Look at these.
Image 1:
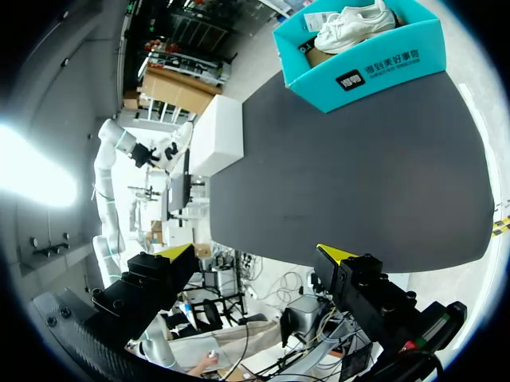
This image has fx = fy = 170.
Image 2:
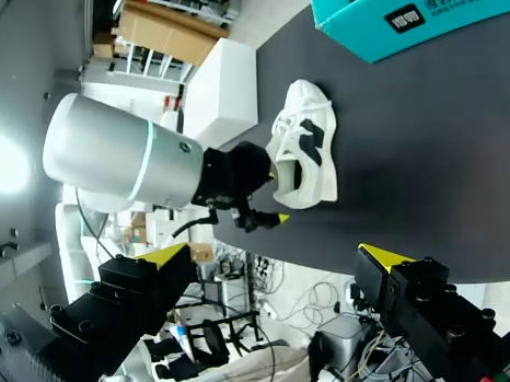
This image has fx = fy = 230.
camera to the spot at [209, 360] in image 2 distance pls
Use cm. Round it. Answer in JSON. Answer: {"result_cm": 198}
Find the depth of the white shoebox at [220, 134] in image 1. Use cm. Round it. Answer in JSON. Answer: {"result_cm": 66}
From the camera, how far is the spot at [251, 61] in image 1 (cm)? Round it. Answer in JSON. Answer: {"result_cm": 227}
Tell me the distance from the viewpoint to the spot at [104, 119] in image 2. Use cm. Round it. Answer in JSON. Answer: {"result_cm": 19}
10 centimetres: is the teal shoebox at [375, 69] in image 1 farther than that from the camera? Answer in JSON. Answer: {"result": true}
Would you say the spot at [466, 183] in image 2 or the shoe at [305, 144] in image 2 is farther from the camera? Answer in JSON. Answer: {"result": "shoe at [305, 144] in image 2"}
